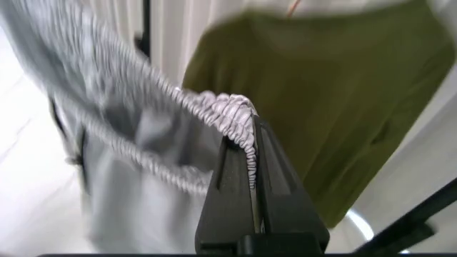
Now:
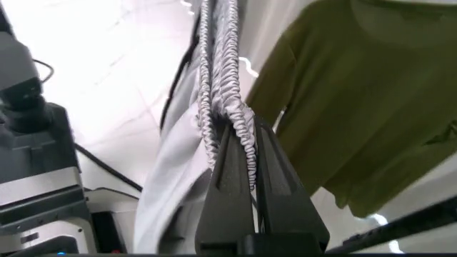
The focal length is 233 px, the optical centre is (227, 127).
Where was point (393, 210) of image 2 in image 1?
[358, 208]
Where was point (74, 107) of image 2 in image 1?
out of view
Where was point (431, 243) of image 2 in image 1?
hidden
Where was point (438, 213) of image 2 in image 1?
[411, 233]
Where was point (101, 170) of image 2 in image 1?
out of view
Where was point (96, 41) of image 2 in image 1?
out of view
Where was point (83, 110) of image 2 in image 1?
out of view
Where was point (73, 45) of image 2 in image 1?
out of view
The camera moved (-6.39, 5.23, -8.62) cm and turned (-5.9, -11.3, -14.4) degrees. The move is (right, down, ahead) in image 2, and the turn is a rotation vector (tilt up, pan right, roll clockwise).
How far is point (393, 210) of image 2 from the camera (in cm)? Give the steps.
In image 1: (358, 208)
Lens distortion: small
With the camera's turn undone = (358, 208) rotated by (5.9, 11.3, 14.4) degrees = (394, 229)
Disparity in y = 229 - 210 = 19 px
Pixels from centre = 229 - 127 = 102 px
Depth = (focal length · move down - pixels from centre · move ahead) / disparity = (233 · 5.23 - 102 · (-8.62)) / 19 = (1218.59 - (-879.24)) / 19 = 2097.83 / 19 = 110.4 cm
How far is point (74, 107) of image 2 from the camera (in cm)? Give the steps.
In image 1: out of view, so can't triangulate
Depth ≈ 118.3 cm
